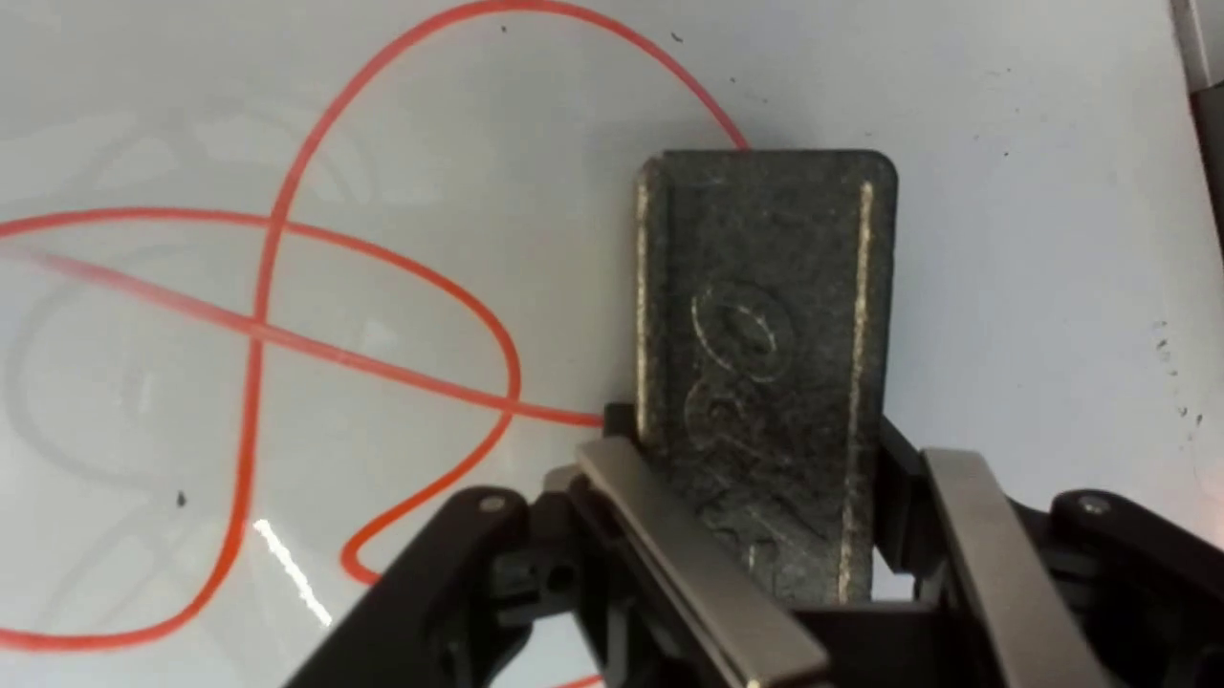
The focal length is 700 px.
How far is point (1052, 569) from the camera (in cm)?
11.2
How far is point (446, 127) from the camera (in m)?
0.15
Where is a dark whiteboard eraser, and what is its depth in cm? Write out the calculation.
Pixel: (764, 288)
Opposite edges: (636, 373), (883, 377)
Size in the image = sqrt((883 - 636)^2 + (377 - 373)^2) = 247 px
Actual size: about 4.8 cm
Distance from the camera = focal length * actual size / size in the image = 700 * 4.8 / 247 = 13.6 cm
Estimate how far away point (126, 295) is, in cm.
13.9
